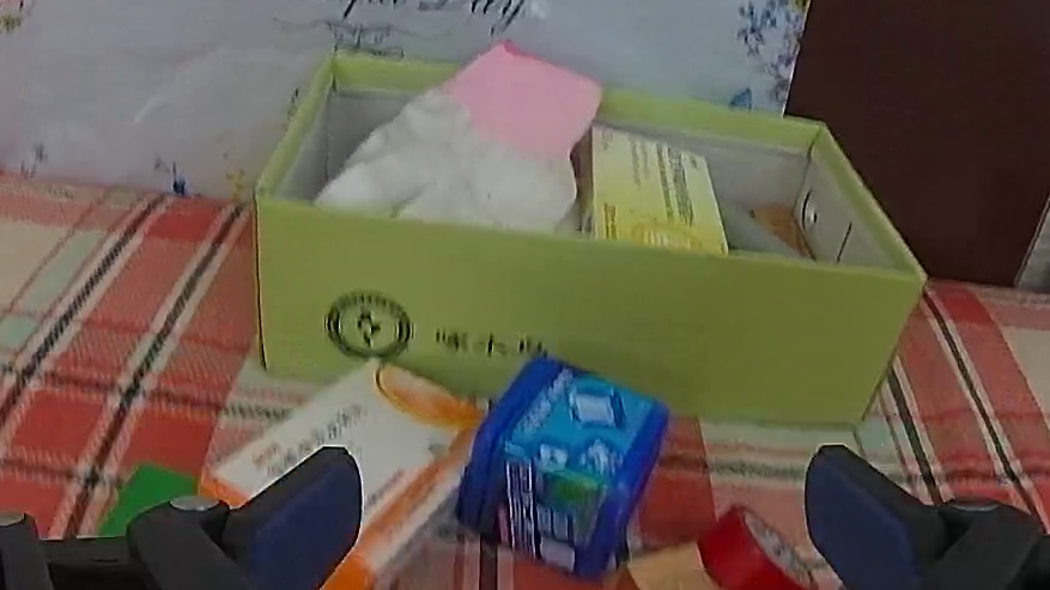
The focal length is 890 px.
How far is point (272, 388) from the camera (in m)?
0.357
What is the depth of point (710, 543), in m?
0.296
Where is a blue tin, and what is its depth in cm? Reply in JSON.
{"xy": [564, 456], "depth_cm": 28.7}
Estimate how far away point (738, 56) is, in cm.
47.7
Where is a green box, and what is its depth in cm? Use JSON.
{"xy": [757, 338], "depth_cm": 36.8}
